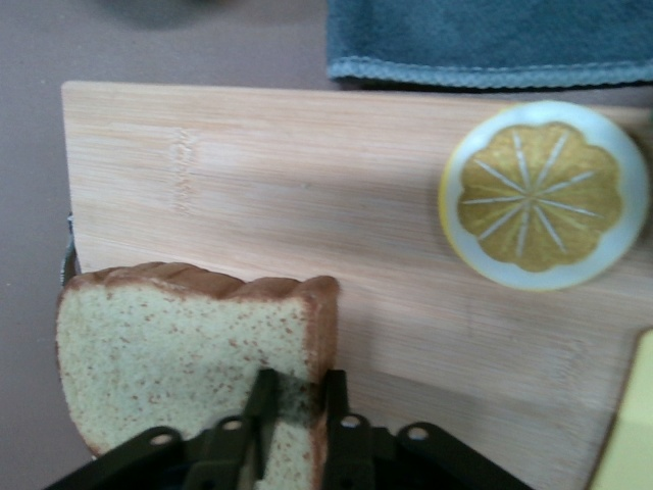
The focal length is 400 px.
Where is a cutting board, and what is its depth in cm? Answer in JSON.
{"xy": [243, 183], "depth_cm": 16.0}
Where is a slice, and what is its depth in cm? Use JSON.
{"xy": [164, 344], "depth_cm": 17.2}
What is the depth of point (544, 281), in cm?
12.7
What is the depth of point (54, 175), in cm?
21.0
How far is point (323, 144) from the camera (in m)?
0.15
